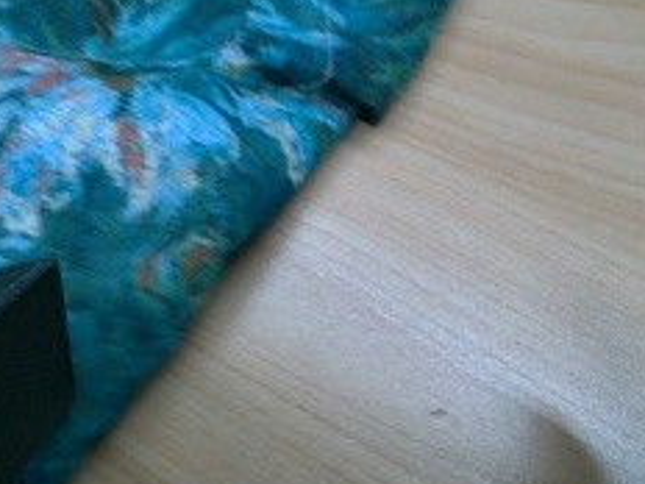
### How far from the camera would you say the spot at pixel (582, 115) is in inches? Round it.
6 inches

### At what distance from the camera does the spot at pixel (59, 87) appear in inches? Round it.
5 inches

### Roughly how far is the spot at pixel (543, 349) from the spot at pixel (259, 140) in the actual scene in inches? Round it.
3 inches

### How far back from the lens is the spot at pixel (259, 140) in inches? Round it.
5 inches

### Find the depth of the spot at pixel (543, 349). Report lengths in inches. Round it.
5 inches

